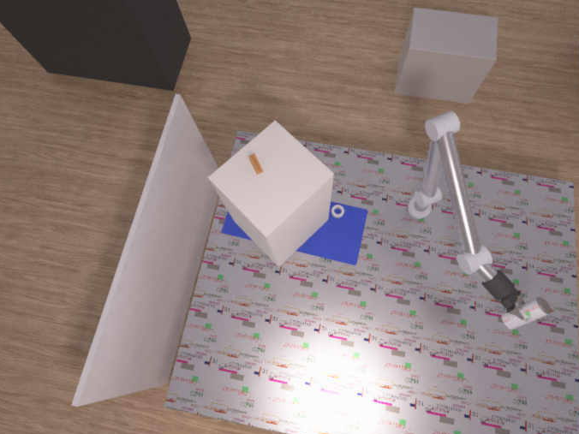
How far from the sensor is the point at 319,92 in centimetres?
258.4

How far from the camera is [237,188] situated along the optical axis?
4.033ft

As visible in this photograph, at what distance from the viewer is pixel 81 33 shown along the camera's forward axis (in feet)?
7.416

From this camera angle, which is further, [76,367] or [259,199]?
[76,367]

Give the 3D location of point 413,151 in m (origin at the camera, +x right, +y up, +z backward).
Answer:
(0.751, 0.401, -2.421)

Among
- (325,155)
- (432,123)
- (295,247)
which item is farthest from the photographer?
(325,155)

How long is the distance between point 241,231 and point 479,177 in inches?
40.35

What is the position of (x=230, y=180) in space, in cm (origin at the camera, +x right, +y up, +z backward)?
(-18.0, 11.3, -123.9)

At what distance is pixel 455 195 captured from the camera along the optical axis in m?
1.210

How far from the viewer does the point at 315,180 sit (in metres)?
1.224

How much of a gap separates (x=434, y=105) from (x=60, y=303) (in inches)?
97.72

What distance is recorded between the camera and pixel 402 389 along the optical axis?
4.768 ft

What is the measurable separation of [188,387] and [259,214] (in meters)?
0.751

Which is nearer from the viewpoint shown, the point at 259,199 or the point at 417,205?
the point at 259,199

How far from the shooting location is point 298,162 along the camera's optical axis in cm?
124.6

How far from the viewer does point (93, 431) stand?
2046 millimetres

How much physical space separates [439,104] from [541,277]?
1.356m
